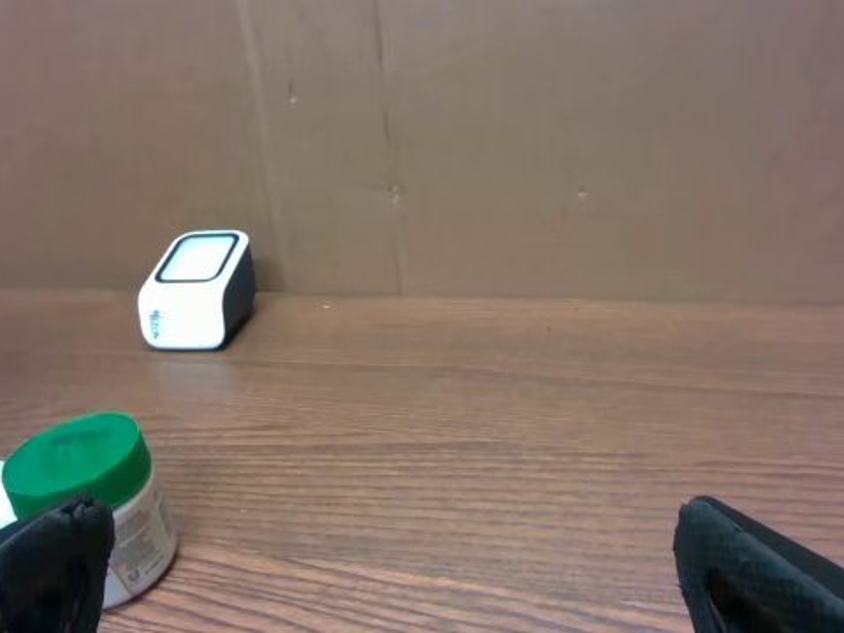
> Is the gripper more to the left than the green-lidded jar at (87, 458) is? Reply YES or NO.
NO.
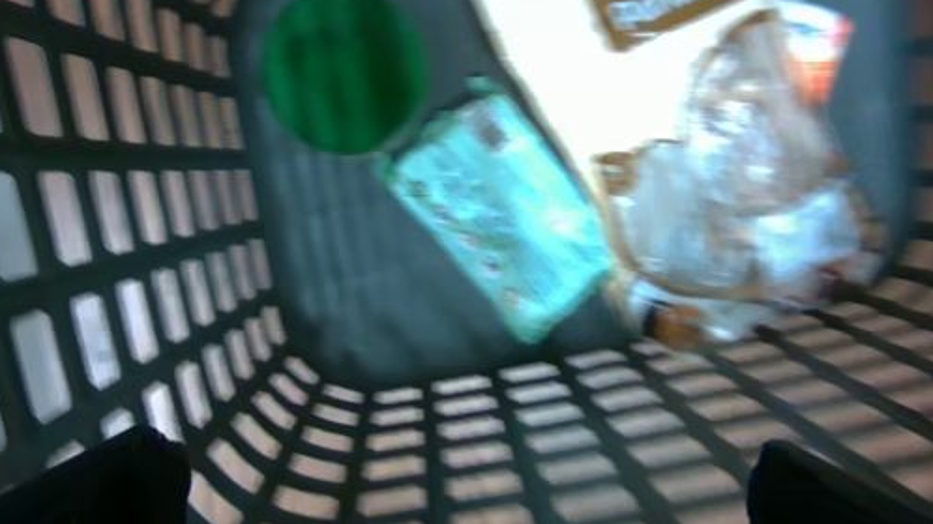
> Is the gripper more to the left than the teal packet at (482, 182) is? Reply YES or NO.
YES.
